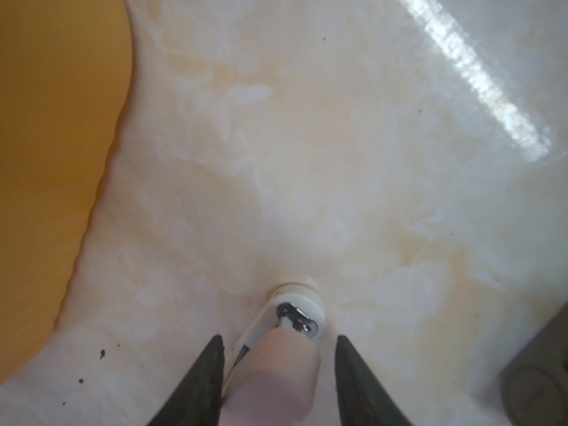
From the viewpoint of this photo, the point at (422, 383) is 11.0cm away.
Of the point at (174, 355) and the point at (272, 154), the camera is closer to the point at (272, 154).
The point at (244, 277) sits 11.3cm from the camera.
